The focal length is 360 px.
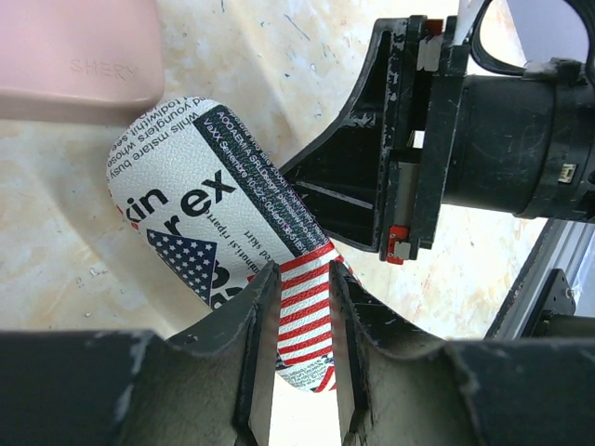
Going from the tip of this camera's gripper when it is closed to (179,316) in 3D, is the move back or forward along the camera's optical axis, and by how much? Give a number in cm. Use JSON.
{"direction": "forward", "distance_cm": 3.9}

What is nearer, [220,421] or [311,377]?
[220,421]

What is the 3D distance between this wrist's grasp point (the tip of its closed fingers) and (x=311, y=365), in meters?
0.05

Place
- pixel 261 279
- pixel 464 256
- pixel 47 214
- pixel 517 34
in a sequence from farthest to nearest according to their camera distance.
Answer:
pixel 517 34 → pixel 464 256 → pixel 47 214 → pixel 261 279

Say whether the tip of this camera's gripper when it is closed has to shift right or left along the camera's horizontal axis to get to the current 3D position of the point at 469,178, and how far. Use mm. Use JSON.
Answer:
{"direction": "right", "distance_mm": 65}

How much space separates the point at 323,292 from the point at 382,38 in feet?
0.34

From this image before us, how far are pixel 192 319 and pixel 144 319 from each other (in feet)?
0.08

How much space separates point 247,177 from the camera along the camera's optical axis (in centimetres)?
14.5

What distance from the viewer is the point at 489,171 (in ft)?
0.45

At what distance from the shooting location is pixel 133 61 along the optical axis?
0.515ft

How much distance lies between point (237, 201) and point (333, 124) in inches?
2.16

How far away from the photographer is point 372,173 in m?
0.17

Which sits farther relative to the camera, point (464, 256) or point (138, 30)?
point (464, 256)

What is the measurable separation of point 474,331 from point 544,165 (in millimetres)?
270

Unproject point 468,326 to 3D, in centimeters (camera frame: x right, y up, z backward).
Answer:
(16.0, -10.0, -34.9)

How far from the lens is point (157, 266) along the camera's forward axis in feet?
0.60

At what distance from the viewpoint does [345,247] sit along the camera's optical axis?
26.2cm

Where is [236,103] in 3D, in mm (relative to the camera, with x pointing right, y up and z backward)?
(-40, 72, -219)

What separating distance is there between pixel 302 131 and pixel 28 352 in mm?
228

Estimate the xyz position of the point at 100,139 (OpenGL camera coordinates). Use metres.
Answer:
(-0.097, 0.040, -0.173)

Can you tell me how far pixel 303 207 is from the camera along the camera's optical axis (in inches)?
6.17

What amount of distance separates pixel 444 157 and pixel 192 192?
3.76 inches

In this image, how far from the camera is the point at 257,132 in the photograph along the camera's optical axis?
0.23 meters

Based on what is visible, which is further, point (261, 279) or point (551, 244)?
point (551, 244)

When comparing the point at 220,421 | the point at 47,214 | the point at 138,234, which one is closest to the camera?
the point at 220,421

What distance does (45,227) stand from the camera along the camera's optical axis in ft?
0.52

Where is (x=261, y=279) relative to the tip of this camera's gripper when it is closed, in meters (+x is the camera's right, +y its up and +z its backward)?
(-0.015, 0.000, 0.027)
